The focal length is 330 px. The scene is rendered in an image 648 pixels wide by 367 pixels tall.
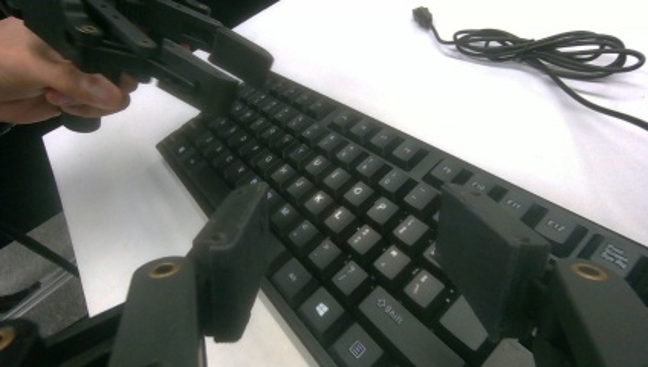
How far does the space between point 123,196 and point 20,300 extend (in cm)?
118.5

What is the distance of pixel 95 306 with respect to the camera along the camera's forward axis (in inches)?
8.42

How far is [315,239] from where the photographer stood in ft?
0.589

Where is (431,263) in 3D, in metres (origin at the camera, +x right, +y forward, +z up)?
(0.049, 0.151, -0.037)

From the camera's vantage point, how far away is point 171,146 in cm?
28.2

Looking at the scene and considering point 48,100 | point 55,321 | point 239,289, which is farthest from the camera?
point 55,321

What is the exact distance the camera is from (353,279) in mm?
157

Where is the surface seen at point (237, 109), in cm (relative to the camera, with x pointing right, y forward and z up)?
(-7.4, 28.6, 6.4)

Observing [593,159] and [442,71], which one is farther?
[442,71]

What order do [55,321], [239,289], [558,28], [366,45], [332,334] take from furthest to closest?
1. [55,321]
2. [366,45]
3. [558,28]
4. [332,334]
5. [239,289]

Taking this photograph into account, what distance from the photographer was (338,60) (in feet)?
1.106

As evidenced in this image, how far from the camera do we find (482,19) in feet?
1.043

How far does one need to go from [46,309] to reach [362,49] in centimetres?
128.9

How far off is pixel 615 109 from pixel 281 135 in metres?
0.217

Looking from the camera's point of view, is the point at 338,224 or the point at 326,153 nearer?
the point at 338,224

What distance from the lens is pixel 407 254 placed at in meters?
0.162

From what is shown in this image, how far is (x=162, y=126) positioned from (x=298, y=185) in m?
0.210

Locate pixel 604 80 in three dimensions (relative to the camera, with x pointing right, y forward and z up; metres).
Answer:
(0.191, 0.224, 0.070)

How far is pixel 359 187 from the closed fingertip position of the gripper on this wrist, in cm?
8.0

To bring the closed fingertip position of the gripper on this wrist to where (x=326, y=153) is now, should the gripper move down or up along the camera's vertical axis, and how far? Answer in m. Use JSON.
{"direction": "up", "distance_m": 0.026}

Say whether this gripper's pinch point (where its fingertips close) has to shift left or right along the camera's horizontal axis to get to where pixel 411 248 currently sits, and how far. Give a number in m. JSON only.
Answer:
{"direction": "right", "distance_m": 0.033}

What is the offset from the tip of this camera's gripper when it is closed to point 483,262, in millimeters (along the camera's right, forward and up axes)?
(27, -38, -11)

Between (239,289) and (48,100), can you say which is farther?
(48,100)

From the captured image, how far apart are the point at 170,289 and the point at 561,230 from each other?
156 millimetres

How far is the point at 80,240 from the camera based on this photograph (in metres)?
0.260

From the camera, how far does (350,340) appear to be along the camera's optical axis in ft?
0.461

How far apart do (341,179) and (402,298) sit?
0.078 metres
